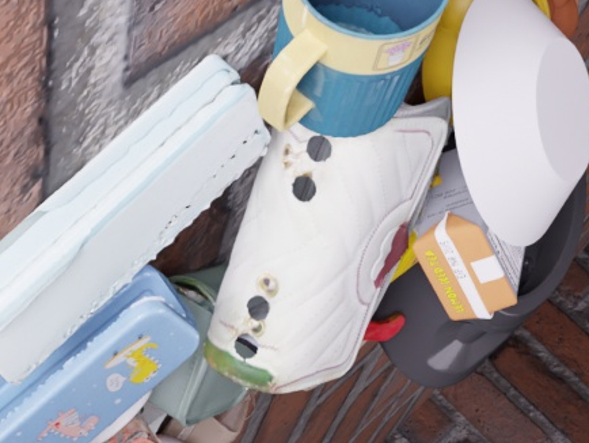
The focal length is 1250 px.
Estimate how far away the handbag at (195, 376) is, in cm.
91.1
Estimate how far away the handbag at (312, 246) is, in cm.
80.4
